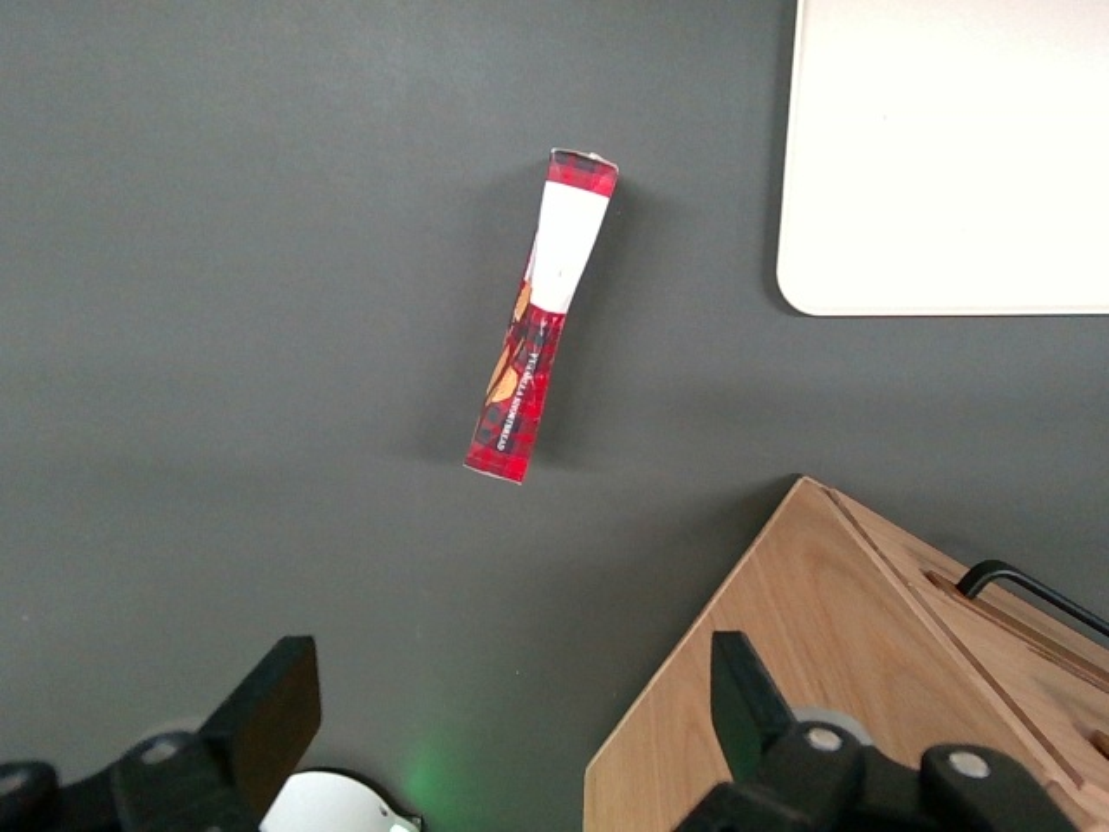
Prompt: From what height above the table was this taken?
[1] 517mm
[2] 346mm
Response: [1]

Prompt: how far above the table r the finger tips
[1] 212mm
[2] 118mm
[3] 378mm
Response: [3]

